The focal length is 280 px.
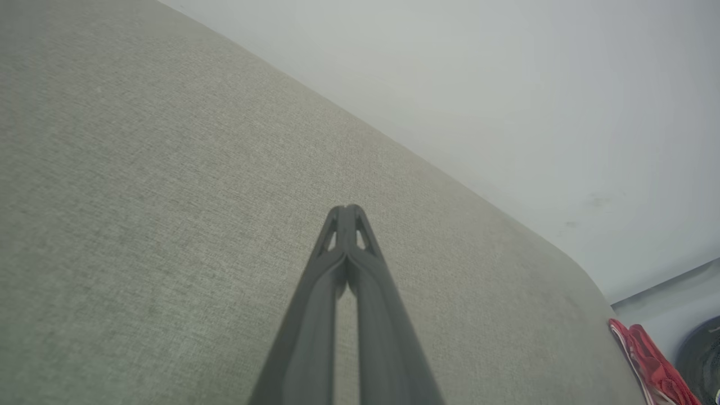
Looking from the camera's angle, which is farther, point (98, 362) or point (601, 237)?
point (601, 237)

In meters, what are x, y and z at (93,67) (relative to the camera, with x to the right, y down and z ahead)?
(-0.224, -0.105, 0.218)

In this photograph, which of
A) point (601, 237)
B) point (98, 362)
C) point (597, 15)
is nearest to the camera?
point (98, 362)

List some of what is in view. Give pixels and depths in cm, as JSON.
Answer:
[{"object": "garment", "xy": [647, 360], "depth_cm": 39.6}]

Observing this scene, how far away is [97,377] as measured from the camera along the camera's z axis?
117mm

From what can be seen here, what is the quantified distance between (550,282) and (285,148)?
448 millimetres

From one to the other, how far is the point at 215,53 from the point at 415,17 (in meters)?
0.38

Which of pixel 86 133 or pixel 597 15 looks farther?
pixel 597 15

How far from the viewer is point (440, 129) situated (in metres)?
0.66

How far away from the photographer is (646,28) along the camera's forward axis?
50.0cm

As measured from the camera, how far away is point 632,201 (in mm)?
733

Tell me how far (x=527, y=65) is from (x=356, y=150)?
456 mm

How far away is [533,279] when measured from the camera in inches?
15.43

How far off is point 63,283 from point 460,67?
652mm

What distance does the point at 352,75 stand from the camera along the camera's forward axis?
23.80 inches

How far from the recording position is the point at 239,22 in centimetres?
56.4

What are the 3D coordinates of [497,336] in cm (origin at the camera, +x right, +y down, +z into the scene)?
(13.8, 14.6, 27.1)

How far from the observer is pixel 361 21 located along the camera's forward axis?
0.54m
